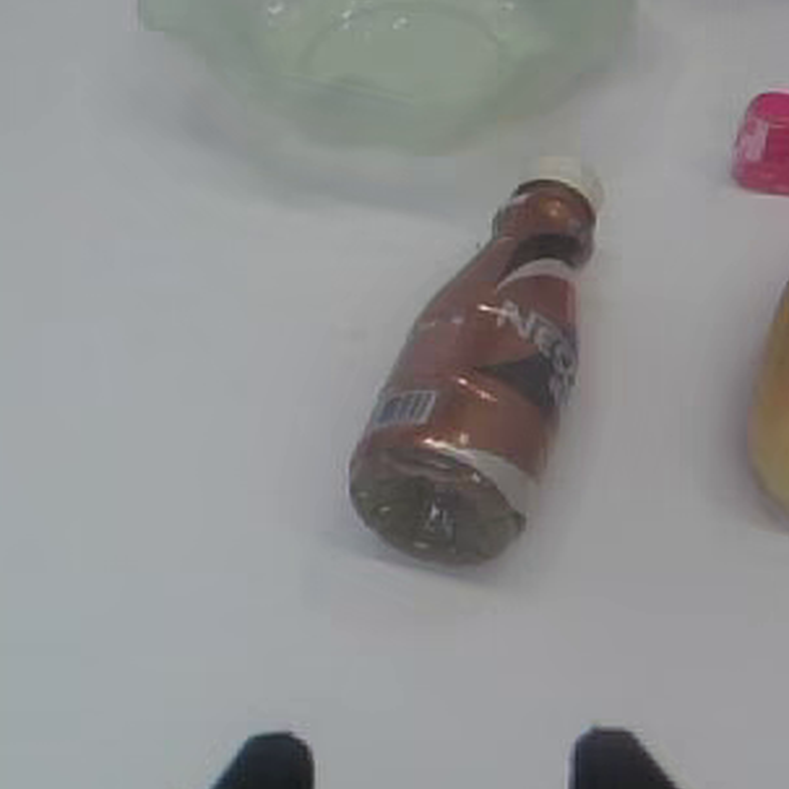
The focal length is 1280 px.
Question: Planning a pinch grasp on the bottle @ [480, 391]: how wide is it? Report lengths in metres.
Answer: About 0.056 m.

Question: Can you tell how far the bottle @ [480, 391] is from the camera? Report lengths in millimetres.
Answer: About 390 mm.

